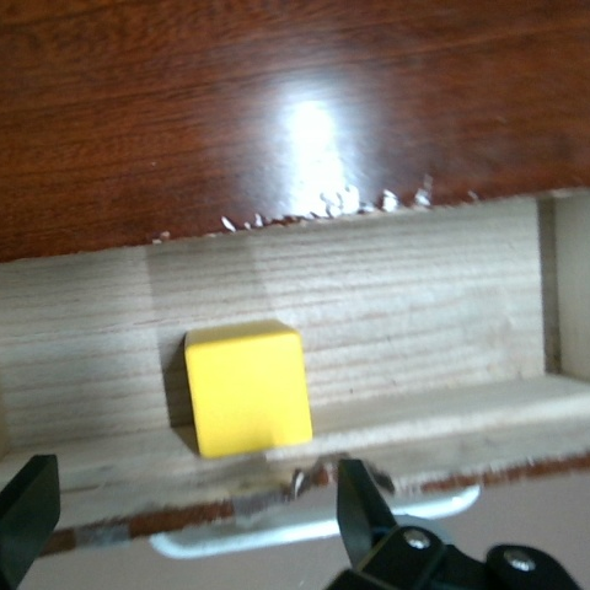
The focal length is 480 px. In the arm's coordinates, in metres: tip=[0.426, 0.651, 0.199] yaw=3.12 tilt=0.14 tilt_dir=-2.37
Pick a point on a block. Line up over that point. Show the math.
Block: pixel (246, 368)
Going straight down, the gripper lands at: (198, 431)
Gap right in the image ≈ 0.020 m
Gap up in the image ≈ 0.027 m
Image right, in the arm's axes = (cos(yaw), sin(yaw)) = (cos(3.12), sin(3.12)) = (-1.000, 0.022)
Image up, in the arm's axes = (-sin(yaw), cos(yaw)) = (-0.022, -1.000)
Move = gap right × image right + gap up × image up = 0.020 × (-1.000, 0.022) + 0.027 × (-0.022, -1.000) = (-0.021, -0.027) m
New position = tip + move = (0.426, 0.651) + (-0.021, -0.027) = (0.405, 0.624) m
Length of the move = √((-0.021)² + (-0.027)²) = 0.034 m
Lined up before the move (within 0.02 m)? 0.034 ≥ 0.02, so no
